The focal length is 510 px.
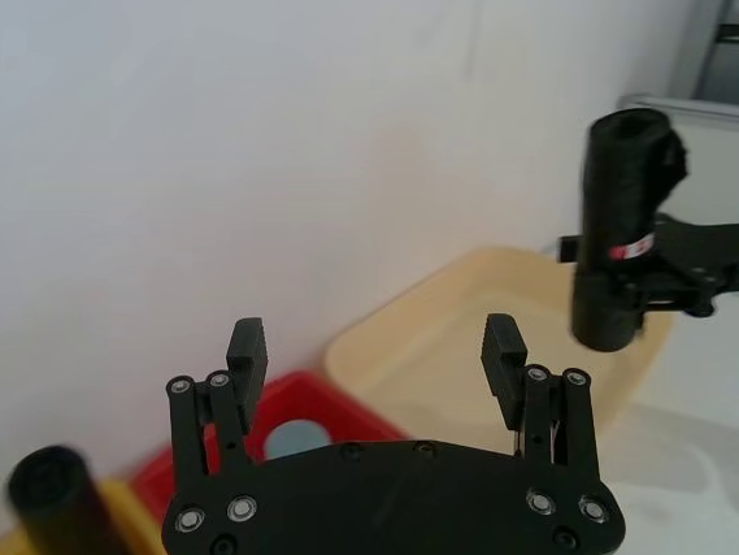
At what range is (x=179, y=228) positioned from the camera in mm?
356

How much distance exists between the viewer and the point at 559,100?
2.268 ft

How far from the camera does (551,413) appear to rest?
0.15 m

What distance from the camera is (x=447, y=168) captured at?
56.8 cm

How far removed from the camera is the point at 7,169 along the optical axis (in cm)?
26.6

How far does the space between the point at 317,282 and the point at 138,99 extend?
0.23m

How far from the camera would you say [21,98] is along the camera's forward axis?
0.854 feet

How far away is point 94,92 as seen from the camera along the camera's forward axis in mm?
286

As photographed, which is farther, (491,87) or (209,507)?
(491,87)

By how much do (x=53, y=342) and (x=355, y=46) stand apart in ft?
1.00

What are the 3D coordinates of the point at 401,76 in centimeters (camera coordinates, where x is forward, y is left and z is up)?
(45.6, -2.9, 17.9)

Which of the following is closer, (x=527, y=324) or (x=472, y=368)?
(x=472, y=368)

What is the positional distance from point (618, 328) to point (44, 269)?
367 millimetres

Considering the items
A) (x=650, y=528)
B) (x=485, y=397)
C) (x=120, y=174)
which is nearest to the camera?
(x=120, y=174)

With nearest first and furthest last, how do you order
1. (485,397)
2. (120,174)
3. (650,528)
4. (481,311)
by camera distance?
1. (120,174)
2. (650,528)
3. (485,397)
4. (481,311)

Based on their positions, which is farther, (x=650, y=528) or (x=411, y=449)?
(x=650, y=528)

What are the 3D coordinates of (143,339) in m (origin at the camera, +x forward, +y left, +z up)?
(0.361, 0.162, -0.045)

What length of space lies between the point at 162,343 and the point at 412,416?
0.899ft

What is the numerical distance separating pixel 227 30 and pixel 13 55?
0.407 ft

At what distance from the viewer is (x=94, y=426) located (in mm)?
351

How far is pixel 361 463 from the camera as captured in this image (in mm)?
120

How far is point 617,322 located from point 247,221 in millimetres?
279

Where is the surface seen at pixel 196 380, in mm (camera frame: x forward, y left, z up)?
(410, 140, -83)
